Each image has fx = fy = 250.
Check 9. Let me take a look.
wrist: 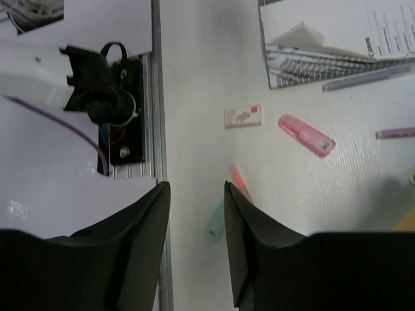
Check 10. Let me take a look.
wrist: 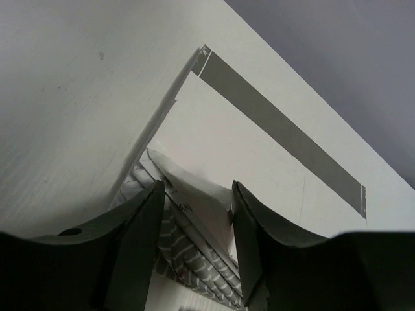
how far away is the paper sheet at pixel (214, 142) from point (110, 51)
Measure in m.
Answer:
About 0.100 m.
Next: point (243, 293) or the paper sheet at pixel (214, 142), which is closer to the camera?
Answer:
Point (243, 293).
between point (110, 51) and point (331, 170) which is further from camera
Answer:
Point (331, 170).
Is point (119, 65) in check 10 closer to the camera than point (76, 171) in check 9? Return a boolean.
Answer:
True
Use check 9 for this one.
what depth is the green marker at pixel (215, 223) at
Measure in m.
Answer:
About 0.385 m.
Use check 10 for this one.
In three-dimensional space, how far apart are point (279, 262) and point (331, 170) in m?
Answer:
About 0.267 m.
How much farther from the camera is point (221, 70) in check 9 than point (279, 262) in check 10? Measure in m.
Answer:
0.373 m.
